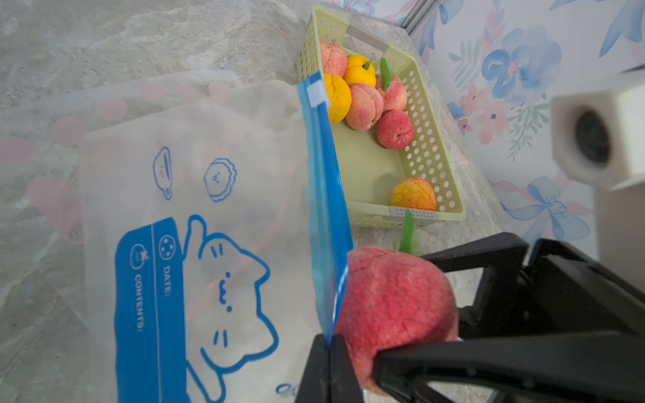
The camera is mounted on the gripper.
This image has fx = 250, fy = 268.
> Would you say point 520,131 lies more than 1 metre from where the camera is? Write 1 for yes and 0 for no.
0
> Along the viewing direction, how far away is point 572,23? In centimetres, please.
Approximately 46.8 centimetres.
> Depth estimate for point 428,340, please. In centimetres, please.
Approximately 9.0 centimetres.
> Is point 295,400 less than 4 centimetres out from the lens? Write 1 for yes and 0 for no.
0
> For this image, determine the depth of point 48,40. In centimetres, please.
Approximately 25.2 centimetres.
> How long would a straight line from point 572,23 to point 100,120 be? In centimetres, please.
Approximately 76.4 centimetres.
